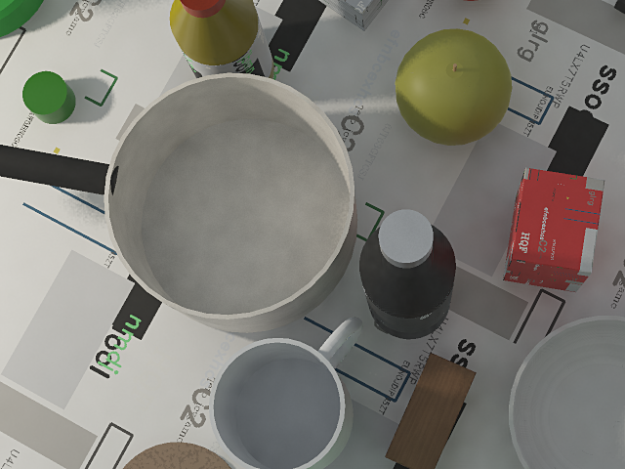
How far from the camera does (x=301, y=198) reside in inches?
36.54

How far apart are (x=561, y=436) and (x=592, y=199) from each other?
173mm

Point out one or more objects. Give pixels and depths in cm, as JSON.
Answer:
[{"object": "cap", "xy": [49, 97], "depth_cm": 93.8}, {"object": "bottle", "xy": [407, 275], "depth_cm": 71.9}]

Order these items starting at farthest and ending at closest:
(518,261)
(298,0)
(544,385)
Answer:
1. (298,0)
2. (544,385)
3. (518,261)

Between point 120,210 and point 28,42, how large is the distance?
0.615 ft

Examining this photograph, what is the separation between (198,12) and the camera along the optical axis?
2.625 ft

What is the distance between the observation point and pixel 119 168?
2.833 feet

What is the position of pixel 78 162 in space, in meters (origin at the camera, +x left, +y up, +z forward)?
(0.159, 0.049, 0.851)

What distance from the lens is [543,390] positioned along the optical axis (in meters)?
0.88

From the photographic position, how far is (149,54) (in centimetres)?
96.5

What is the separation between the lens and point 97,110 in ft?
3.15

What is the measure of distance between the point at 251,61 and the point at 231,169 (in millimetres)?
96

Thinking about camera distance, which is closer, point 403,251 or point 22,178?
point 403,251

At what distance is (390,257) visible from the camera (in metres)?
0.68

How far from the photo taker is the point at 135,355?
0.92 meters

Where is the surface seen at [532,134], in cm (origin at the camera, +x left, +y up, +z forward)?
(-16.3, 7.4, 92.7)

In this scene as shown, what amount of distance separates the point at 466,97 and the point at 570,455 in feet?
0.86

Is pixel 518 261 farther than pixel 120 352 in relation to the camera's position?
No
